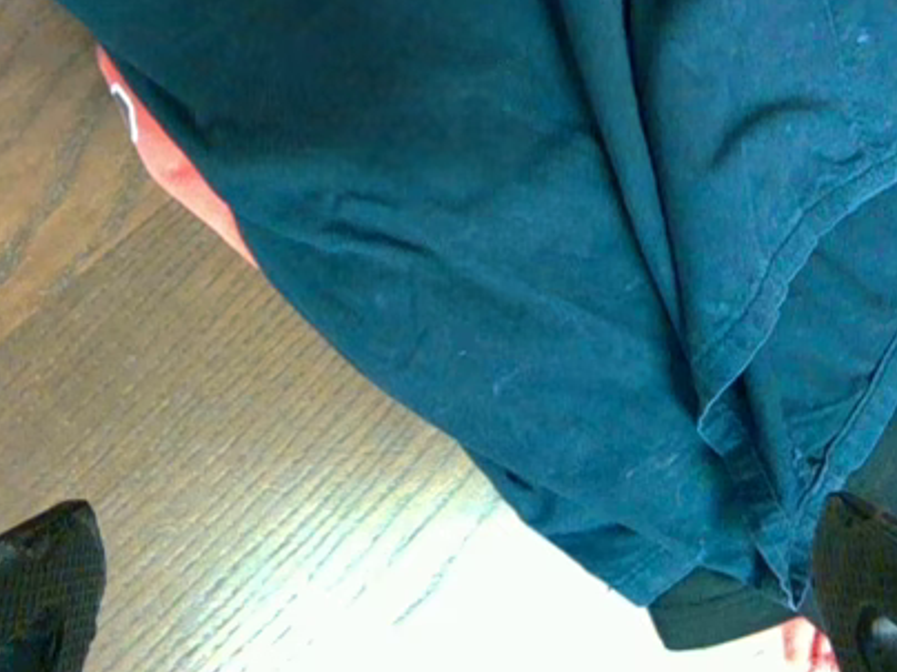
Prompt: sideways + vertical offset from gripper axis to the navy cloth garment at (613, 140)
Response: Right: 4.8 cm; up: 2.4 cm

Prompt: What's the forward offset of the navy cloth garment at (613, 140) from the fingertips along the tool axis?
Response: Approx. 14.3 cm

